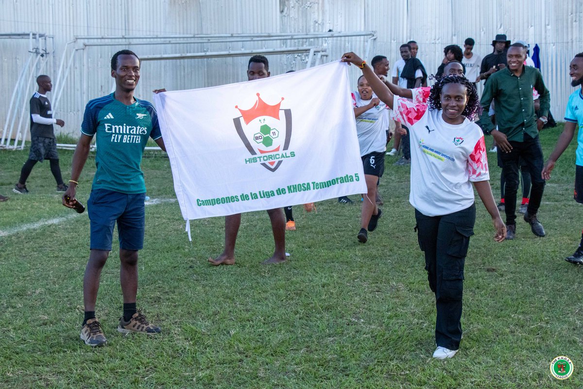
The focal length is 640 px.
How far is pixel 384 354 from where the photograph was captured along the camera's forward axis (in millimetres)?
4199

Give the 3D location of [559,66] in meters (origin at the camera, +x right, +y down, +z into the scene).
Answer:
(6.65, -3.17, 15.87)

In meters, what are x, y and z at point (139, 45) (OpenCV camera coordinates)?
(-4.12, -4.02, 17.36)

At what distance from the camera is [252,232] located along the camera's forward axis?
8016 millimetres

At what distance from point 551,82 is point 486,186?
13.2m

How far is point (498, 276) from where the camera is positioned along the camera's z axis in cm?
583

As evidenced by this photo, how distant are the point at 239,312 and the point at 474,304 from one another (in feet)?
6.09

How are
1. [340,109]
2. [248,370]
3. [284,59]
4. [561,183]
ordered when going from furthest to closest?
[284,59] → [561,183] → [340,109] → [248,370]

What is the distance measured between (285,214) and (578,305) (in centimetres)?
428

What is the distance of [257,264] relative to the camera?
6.47 meters

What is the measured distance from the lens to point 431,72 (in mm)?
16656

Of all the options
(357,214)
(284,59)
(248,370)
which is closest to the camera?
(248,370)

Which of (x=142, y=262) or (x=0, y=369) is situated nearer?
(x=0, y=369)

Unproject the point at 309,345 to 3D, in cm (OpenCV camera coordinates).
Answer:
(12, 103, 437)

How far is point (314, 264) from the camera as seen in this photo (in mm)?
6418

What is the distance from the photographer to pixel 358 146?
595 centimetres

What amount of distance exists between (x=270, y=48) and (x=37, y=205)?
9.07 metres

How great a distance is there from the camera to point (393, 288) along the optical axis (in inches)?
219

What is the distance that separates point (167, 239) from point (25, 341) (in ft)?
10.5

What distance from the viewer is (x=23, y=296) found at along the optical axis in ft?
18.0

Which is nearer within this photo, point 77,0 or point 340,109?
point 340,109

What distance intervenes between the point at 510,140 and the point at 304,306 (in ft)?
12.3

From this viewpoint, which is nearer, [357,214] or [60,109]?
[357,214]
